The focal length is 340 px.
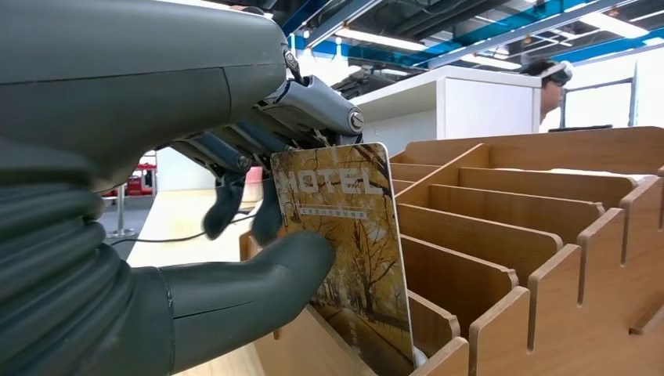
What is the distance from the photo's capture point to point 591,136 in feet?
0.559

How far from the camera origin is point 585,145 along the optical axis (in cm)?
17.4

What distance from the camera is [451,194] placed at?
18.9 centimetres

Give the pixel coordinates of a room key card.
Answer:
[352,251]
